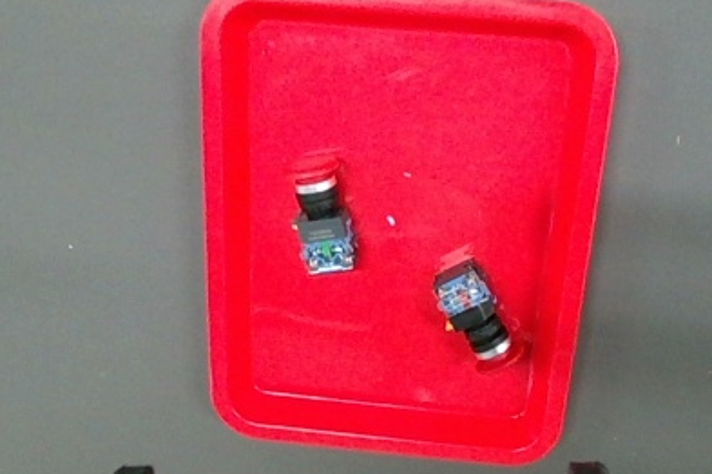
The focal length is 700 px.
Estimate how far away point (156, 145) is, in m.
0.50
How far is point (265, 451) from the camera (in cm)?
57.3
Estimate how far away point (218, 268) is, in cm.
50.2
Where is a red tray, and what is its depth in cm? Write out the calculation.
Location: (462, 109)
Endpoints: (207, 209), (594, 236)
Size in pixels = √((594 - 207)² + (236 - 209)²) = 388 px
True size ≈ 26.5 cm
Distance = focal length × true size / size in pixels = 700 × 26.5 / 388 = 47.8 cm
